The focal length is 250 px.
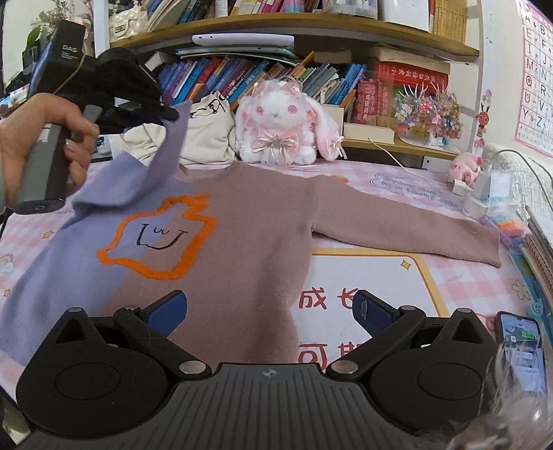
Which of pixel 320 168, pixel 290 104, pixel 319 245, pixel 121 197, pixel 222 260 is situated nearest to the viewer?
pixel 222 260

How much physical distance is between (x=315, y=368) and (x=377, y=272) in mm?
232

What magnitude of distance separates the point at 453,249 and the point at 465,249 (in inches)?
0.91

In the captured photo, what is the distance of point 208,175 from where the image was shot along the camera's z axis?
1.481ft

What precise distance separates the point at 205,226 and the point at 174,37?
0.55 m

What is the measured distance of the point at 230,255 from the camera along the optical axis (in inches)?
10.94

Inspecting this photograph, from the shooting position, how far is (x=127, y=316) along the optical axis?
78 millimetres

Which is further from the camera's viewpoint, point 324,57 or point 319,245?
point 324,57

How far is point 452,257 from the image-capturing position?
0.882 ft

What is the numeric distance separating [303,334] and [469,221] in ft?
1.08

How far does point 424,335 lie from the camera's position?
0.243 feet

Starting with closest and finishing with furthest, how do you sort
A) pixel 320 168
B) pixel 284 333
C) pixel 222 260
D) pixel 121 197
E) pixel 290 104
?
pixel 284 333 → pixel 222 260 → pixel 121 197 → pixel 290 104 → pixel 320 168

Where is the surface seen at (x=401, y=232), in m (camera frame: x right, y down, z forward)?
(0.178, 0.002, 0.308)

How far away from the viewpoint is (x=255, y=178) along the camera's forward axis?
433mm

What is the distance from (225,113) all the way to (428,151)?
49.5cm

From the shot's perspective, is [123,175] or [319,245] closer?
[319,245]

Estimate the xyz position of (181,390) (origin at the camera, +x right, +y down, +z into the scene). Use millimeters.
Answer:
(-19, 35, 46)

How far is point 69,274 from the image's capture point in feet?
0.80

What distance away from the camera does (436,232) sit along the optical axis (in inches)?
11.98

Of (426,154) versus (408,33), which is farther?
(426,154)

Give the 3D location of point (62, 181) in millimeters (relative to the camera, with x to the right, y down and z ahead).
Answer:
(-172, -41, 163)

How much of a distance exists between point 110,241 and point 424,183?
56.4 centimetres

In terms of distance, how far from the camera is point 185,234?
0.31 metres
